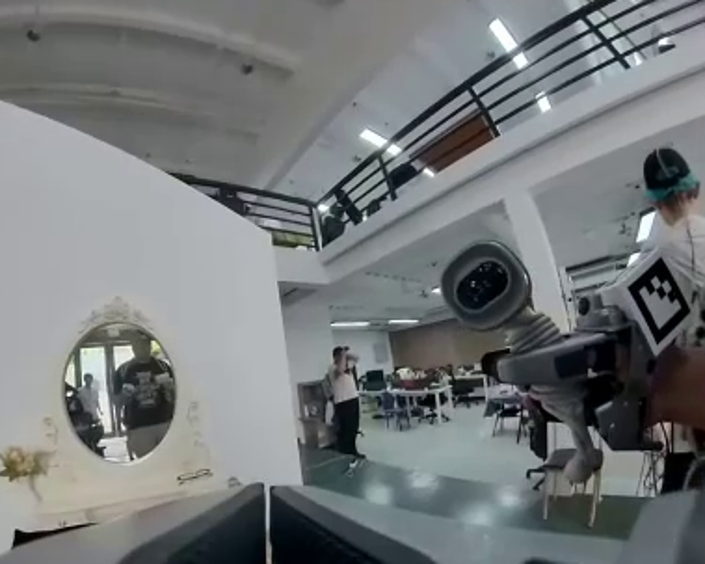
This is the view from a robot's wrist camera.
The range from the camera to the spot at column 482, row 324 is 0.2 m.
The range from the camera to the spot at column 389, row 311 is 6.6 m.
The range from the camera to the spot at column 372, row 168 is 3.9 m.
The range from the camera to the spot at column 369, row 427 is 5.5 m.
The range from the camera to the spot at column 160, row 319 is 1.0 m.
The range from the camera to the spot at column 108, row 443 is 0.7 m.
From the viewpoint of this photo, the spot at column 252, row 278 is 1.4 m away.
